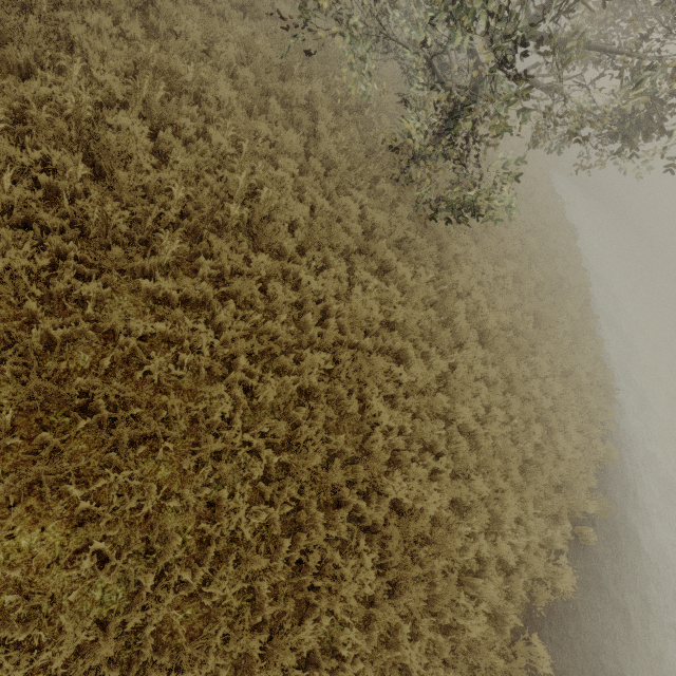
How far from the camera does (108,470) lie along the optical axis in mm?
3535

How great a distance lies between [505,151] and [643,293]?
27397mm

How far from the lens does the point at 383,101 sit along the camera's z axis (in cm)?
1205

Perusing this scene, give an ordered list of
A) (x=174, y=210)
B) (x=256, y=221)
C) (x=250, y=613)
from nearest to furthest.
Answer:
(x=250, y=613)
(x=174, y=210)
(x=256, y=221)

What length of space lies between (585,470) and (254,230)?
11277 millimetres

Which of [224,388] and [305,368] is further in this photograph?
[305,368]

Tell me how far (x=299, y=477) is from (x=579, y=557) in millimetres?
8543

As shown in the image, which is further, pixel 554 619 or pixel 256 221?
pixel 554 619

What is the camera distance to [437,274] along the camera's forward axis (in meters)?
9.91

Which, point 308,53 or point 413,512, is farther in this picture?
point 308,53

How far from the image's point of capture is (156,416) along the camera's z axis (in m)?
4.33

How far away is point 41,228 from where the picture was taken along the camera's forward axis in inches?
174

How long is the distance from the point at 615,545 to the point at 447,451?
7713 millimetres

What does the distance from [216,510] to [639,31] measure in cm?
993

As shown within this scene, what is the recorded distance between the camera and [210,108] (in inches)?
271

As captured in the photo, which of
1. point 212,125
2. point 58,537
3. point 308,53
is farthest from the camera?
point 308,53

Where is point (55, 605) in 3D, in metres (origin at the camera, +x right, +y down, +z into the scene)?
(-2.70, 2.56, 3.23)

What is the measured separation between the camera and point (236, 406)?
496 centimetres

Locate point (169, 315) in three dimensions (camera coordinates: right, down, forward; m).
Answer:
(-2.34, -0.31, 4.69)

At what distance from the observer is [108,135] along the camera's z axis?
4.84 metres

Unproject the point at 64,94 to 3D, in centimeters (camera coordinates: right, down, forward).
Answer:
(-416, -371, 514)
